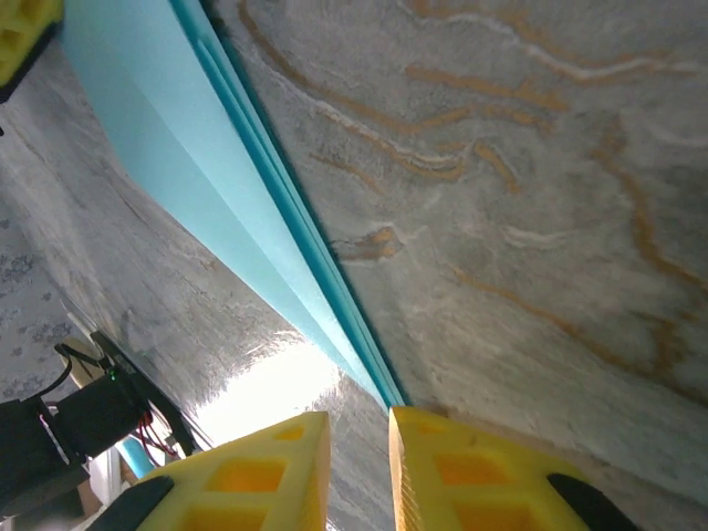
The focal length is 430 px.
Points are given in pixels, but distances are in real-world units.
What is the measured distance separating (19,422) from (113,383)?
73 millimetres

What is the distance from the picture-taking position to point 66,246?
36.2 centimetres

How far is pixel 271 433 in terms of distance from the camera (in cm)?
7.9

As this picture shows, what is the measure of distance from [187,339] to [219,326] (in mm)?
56

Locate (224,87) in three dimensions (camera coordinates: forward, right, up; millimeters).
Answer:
(94, -29, 39)

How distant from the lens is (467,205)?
64mm

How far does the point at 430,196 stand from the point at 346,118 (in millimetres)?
20

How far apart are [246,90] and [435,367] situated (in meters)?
0.069

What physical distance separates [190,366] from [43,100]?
0.151m

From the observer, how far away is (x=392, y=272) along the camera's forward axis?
0.084 m

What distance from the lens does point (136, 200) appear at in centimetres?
17.3

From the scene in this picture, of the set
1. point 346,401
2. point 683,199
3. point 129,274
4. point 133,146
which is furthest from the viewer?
point 129,274

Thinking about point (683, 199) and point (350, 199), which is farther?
point (350, 199)

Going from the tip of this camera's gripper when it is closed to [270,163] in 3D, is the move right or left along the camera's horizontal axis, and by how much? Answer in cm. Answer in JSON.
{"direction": "left", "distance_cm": 2.0}

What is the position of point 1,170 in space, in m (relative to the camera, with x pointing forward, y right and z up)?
(0.432, -0.357, 0.096)

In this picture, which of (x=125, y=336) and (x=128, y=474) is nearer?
(x=125, y=336)

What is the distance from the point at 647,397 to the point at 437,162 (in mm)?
44

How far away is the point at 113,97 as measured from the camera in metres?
0.141

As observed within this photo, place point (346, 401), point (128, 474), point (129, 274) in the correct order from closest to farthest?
point (346, 401), point (129, 274), point (128, 474)

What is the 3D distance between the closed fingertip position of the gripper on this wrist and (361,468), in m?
0.054

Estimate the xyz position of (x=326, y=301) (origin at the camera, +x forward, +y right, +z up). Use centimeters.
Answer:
(10.2, -0.7, -0.8)

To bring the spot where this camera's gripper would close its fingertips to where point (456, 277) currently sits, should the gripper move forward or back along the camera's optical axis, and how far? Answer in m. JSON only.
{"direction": "back", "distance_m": 0.021}

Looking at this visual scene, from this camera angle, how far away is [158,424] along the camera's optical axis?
402 mm

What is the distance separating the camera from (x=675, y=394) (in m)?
0.055

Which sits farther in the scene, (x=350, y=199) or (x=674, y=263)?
(x=350, y=199)

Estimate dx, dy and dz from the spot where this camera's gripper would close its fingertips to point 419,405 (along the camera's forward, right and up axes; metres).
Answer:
(0.004, 0.014, 0.004)

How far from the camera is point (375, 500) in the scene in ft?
0.468
